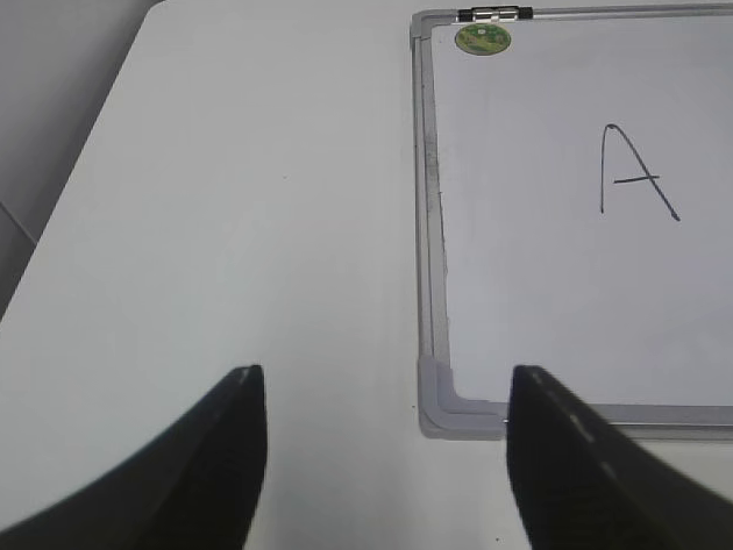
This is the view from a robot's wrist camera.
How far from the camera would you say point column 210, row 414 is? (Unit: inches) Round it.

4 inches

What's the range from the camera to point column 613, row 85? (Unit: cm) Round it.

53 centimetres

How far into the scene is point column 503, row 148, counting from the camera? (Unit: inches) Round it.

19 inches

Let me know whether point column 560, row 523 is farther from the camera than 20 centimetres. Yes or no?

no

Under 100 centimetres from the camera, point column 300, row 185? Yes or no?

yes

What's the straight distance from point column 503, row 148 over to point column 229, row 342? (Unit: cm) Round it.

28 centimetres

